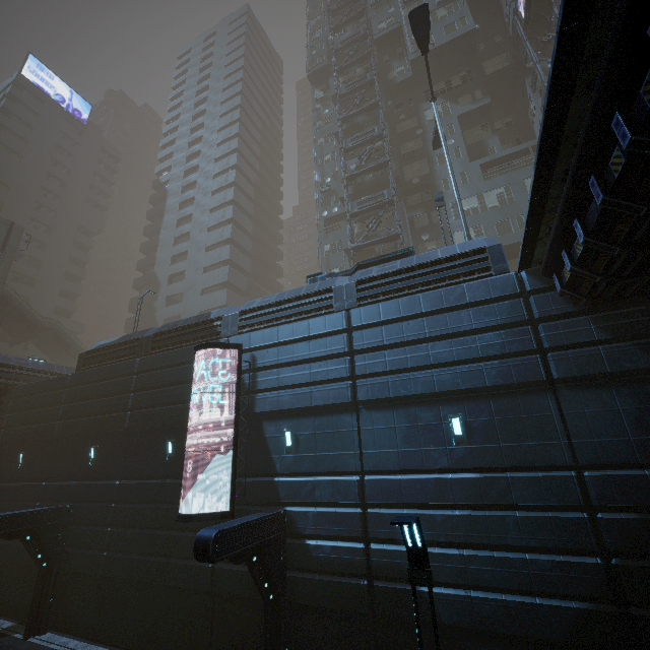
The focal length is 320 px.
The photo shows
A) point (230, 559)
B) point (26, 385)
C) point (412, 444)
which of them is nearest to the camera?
point (230, 559)

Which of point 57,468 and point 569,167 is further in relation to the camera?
point 57,468

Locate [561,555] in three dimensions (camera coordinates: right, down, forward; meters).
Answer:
(5.90, 5.75, 8.12)

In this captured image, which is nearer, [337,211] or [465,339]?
[465,339]

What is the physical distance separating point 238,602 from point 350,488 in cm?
578

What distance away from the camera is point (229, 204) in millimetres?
42719

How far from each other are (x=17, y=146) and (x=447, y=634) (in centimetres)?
7174

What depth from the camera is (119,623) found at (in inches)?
512

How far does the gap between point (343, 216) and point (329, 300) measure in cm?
2259

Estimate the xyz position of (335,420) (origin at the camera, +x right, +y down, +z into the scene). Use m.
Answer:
(0.39, 3.49, 11.83)

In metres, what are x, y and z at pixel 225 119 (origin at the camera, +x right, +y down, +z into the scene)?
(-14.80, -30.73, 48.56)

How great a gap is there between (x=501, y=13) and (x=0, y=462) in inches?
2179

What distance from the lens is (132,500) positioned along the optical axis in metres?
14.5

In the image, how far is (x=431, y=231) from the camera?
2831 cm

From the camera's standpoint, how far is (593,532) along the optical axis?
794 centimetres

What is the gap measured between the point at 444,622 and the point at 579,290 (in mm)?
9543

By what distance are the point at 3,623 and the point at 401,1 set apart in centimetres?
5789

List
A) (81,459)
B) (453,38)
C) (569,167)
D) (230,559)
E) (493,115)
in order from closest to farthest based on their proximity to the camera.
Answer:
1. (569,167)
2. (230,559)
3. (81,459)
4. (453,38)
5. (493,115)

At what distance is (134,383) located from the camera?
1698cm

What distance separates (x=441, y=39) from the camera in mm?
30938

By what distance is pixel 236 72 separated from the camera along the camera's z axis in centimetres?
5266

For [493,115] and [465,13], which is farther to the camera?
[493,115]

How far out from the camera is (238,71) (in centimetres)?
5162
